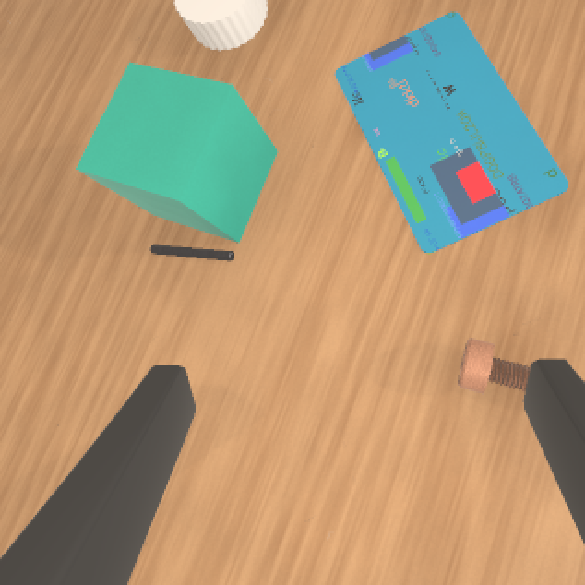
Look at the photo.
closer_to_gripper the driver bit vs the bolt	The bolt
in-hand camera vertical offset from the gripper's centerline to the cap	0.079 metres up
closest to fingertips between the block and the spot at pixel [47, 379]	The block
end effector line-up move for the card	0.033 metres to the right and 0.035 metres up
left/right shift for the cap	0.054 metres to the left
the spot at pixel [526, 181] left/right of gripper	Right
